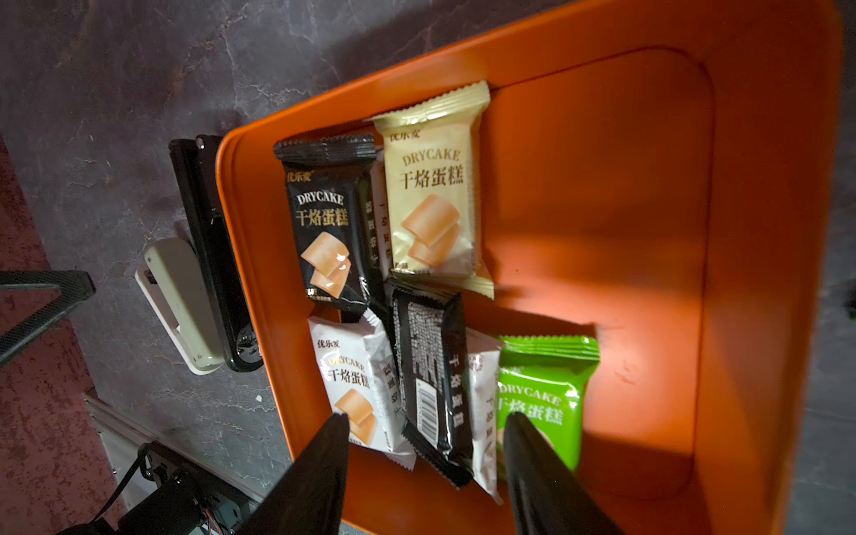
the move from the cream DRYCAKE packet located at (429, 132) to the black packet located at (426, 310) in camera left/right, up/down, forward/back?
Left by 1 mm; down by 71 mm; forward by 2 mm.
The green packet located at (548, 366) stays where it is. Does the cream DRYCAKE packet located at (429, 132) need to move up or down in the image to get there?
Down.
